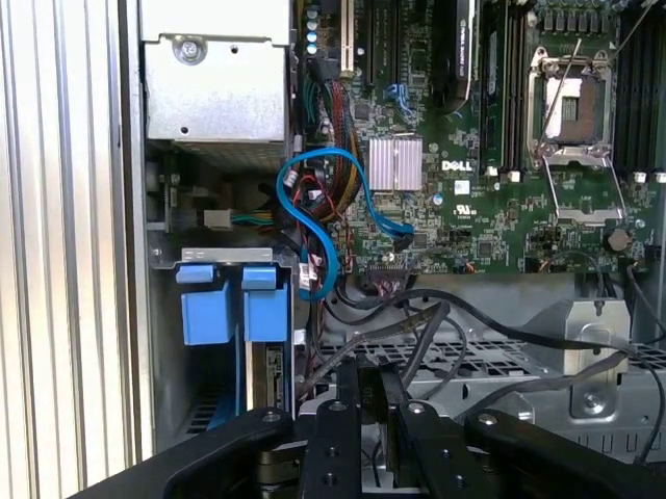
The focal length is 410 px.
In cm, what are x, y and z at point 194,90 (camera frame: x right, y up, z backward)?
(-6.3, 7.5, -18.6)

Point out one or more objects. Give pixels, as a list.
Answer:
- blue data cable (309, 221)

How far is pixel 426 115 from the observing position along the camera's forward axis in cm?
34.2

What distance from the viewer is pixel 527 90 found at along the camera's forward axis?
345mm

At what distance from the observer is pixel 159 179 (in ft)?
0.684

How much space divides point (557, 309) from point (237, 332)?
0.748 ft

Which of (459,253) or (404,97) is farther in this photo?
(459,253)

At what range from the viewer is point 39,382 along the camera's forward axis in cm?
34.4

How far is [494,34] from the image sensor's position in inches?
12.88

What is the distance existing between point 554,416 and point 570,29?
31.5cm

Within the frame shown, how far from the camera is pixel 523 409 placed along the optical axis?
0.227m

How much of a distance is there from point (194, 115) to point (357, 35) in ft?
0.655

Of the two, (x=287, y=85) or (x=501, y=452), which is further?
(x=287, y=85)

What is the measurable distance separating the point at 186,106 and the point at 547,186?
0.306 m

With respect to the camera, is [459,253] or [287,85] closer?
[287,85]

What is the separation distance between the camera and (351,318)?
14.19 inches

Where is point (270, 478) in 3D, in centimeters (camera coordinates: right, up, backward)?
(-1.6, -5.7, -10.3)

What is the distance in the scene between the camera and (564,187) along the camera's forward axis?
0.363 meters
